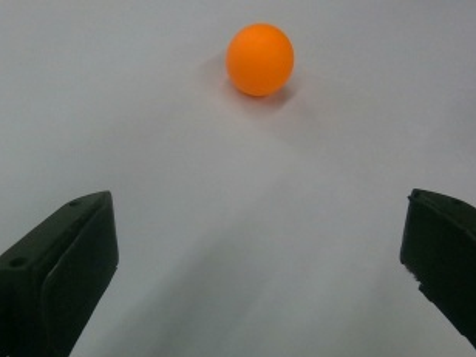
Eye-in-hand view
Is the orange ball's width bigger than 20mm?
yes
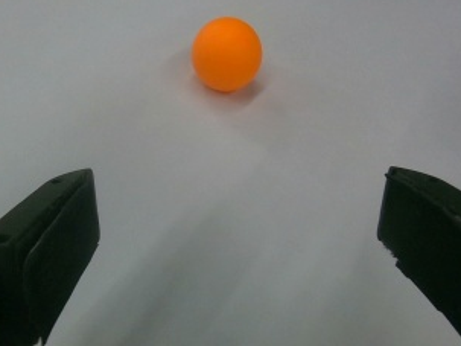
Is the ball's width bigger than 90mm?
no
